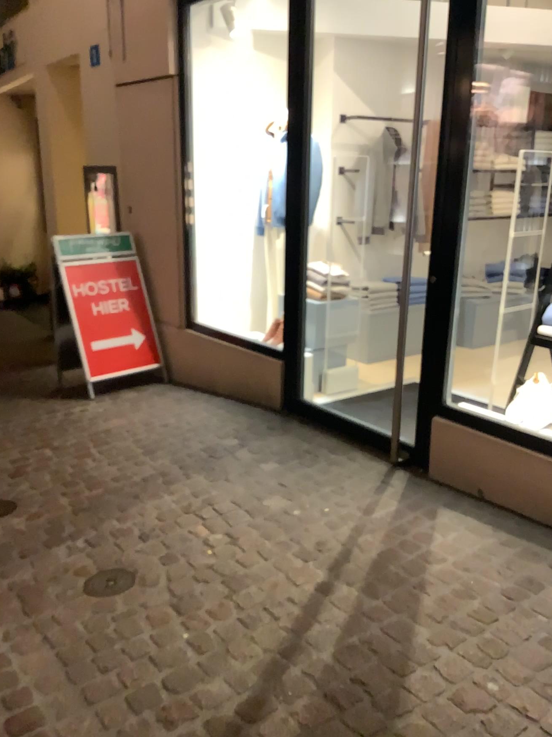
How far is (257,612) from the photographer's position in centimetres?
231

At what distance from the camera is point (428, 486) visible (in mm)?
3228

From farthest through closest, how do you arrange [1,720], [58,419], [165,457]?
[58,419], [165,457], [1,720]

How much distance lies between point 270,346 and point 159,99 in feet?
6.55

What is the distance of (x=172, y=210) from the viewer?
15.8 ft

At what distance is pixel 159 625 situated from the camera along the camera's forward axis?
227 centimetres

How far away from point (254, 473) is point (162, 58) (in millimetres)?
3052

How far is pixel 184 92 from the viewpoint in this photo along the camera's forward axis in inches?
181

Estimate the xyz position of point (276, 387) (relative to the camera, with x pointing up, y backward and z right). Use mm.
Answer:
(-121, -4278, 4)

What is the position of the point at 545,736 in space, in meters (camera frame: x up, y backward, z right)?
(-0.95, -1.76, 0.70)

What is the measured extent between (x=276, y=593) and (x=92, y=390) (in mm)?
2972

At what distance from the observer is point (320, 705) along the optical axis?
189 cm

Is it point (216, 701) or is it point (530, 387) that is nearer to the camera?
point (216, 701)

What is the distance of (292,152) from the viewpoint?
3.76 metres

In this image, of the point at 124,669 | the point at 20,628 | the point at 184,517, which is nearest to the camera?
the point at 124,669

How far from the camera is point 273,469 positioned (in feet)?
11.4

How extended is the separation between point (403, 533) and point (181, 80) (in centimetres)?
338

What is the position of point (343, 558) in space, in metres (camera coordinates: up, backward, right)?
(-0.73, -2.63, 0.26)

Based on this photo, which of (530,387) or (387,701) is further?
(530,387)

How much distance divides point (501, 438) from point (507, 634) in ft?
3.36

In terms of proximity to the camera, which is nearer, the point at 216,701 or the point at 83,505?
the point at 216,701

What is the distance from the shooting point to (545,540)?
272cm

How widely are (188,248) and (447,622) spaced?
132 inches
